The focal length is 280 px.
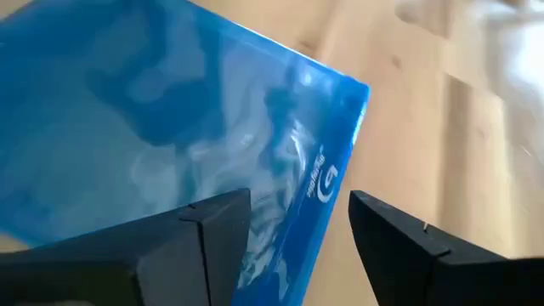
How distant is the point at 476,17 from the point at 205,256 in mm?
247

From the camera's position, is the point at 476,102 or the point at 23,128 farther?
the point at 476,102

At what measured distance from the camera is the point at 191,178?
4.52 inches

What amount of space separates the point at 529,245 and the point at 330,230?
100 millimetres

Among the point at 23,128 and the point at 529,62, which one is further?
the point at 529,62

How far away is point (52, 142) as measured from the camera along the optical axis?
0.108 m

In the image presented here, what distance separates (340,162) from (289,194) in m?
0.029

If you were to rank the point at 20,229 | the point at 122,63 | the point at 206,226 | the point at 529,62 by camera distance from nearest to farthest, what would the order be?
the point at 206,226, the point at 20,229, the point at 122,63, the point at 529,62

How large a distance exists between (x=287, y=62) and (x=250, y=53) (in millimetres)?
21

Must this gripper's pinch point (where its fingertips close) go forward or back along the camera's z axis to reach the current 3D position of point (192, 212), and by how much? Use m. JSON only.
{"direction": "back", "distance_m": 0.036}

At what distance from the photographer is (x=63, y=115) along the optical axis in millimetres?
113

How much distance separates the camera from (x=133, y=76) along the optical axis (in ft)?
0.415

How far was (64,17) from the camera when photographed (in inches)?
5.10

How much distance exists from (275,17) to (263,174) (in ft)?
0.320

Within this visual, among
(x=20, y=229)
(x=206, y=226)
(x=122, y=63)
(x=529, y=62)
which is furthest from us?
(x=529, y=62)

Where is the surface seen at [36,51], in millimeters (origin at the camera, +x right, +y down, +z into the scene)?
(-105, -45, 120)

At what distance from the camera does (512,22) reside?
20.6 cm

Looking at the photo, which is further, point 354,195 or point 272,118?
point 272,118

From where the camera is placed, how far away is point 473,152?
5.75 inches

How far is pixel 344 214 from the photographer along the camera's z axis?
0.390 ft

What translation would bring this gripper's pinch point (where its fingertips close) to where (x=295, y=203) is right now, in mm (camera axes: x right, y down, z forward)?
(-2, 3, 11)

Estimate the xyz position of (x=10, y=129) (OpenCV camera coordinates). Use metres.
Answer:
(-0.103, -0.009, 0.106)

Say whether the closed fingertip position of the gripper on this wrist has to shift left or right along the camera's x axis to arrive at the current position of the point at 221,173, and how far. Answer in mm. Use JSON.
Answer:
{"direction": "left", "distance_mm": 34}

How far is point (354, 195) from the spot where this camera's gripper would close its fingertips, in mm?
20

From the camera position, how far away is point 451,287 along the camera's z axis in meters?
0.053

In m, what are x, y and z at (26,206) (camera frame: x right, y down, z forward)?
(-0.090, 0.019, 0.098)

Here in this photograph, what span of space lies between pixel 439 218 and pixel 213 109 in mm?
115
